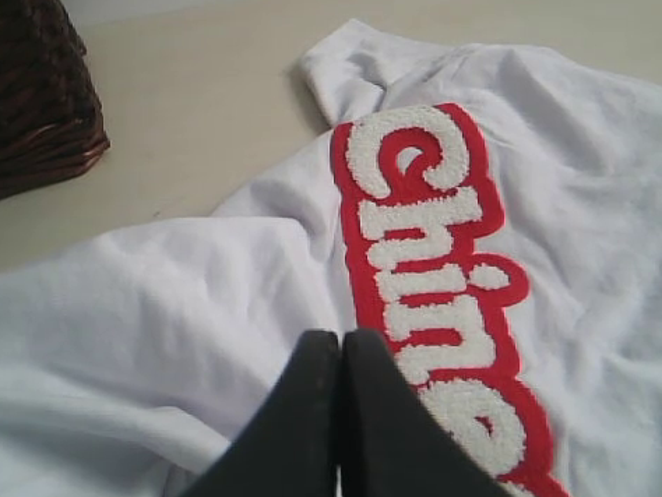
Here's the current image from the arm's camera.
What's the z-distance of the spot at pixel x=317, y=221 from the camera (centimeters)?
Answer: It's 39.4 centimeters away.
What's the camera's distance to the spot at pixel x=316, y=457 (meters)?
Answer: It's roughly 0.080 meters from the lens.
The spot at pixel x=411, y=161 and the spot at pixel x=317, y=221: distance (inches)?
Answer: roughly 2.8 inches
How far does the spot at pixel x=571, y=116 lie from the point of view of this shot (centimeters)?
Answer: Estimated at 43.0 centimeters.
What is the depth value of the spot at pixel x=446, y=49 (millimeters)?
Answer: It's 525 millimeters away.
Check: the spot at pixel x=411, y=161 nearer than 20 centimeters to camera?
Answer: no
